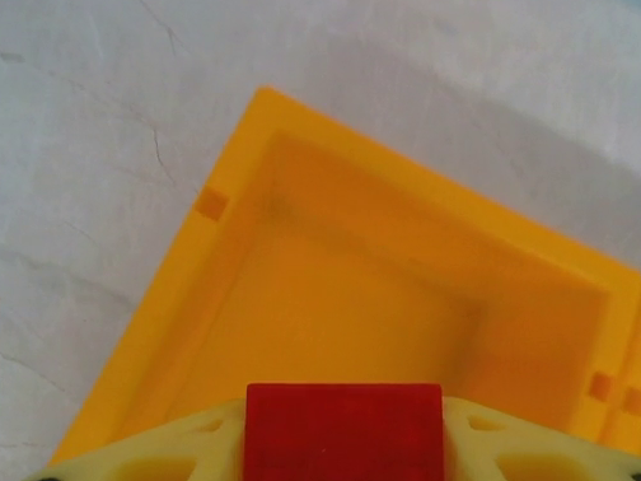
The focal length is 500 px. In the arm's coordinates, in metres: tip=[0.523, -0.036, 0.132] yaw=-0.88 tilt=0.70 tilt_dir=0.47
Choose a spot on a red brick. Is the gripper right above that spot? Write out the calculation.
Red brick: at (344, 457)
Spot straight below the gripper: (344, 426)
Error right in the picture: about -0.004 m
Error up in the picture: about -0.002 m
Picture right, in the arm's axes = (cos(yaw), sin(yaw)) = (cos(-0.88), sin(-0.88)) = (0.637, -0.771)
Picture up, in the arm's axes = (-sin(yaw), cos(yaw)) = (0.771, 0.637)
Move = error right * picture right + error up * picture up = -0.004 * (0.637, -0.771) + (-0.002) * (0.771, 0.637) = (-0.004, 0.002) m
Target = tip + move = (0.523, -0.036) + (-0.004, 0.002) = (0.519, -0.034) m
Distance to move = sqrt((-0.004)^2 + 0.002^2) = 0.004 m
Lined up (within 0.02 m)? 0.004 < 0.02, so yes
